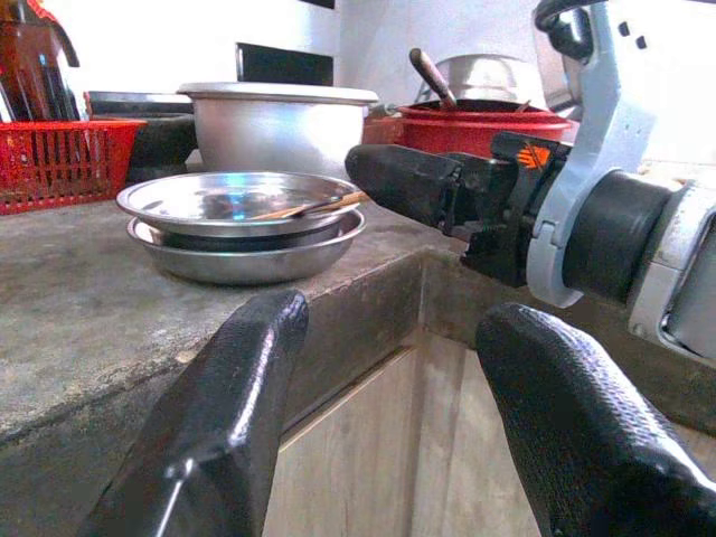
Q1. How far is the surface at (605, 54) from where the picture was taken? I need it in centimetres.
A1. The depth is 14.4 centimetres.

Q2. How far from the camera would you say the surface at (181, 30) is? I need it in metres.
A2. Depth: 0.758 metres.

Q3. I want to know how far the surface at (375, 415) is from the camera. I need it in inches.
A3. The surface at (375, 415) sits about 14.7 inches away.

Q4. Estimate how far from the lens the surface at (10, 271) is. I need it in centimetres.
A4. 29.6 centimetres from the camera.

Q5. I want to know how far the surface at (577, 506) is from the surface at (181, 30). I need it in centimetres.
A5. About 88.6 centimetres apart.

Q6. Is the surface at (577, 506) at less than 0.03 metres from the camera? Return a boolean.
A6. False

